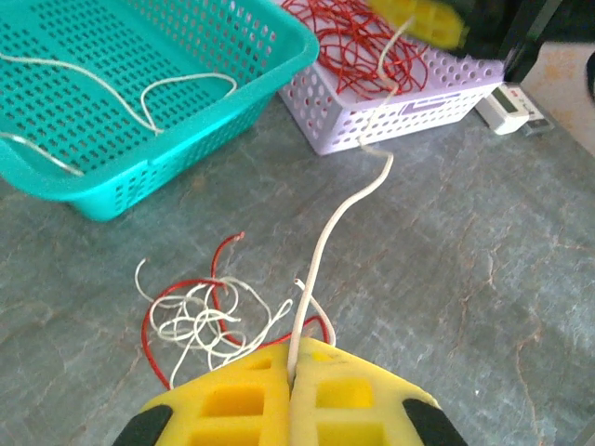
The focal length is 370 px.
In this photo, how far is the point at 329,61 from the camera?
0.468 m

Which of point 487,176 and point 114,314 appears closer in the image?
point 114,314

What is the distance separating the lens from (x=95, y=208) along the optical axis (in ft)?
0.849

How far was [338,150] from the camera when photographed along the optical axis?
0.401 metres

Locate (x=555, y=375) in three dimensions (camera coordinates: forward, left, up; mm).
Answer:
(338, -245, -142)

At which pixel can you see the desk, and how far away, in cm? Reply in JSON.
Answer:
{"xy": [483, 279], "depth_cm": 37.3}

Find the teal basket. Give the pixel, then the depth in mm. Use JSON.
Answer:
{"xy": [232, 111], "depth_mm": 253}

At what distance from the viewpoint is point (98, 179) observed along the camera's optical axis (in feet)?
0.661

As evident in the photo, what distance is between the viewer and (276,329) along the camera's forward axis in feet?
0.960

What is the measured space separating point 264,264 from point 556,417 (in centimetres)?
28.9

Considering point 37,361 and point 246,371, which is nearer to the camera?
point 246,371

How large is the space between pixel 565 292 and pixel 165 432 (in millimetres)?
465

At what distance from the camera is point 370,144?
42.7cm

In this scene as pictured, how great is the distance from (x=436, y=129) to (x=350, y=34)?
0.607 ft

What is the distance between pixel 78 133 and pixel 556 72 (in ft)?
2.301

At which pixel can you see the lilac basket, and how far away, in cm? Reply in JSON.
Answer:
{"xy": [418, 107], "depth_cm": 38.6}

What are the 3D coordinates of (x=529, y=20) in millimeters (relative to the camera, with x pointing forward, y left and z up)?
(162, -106, 91)

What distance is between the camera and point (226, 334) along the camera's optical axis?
0.276 meters

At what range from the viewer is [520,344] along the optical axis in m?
0.346

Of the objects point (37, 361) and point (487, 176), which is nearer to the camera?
point (37, 361)
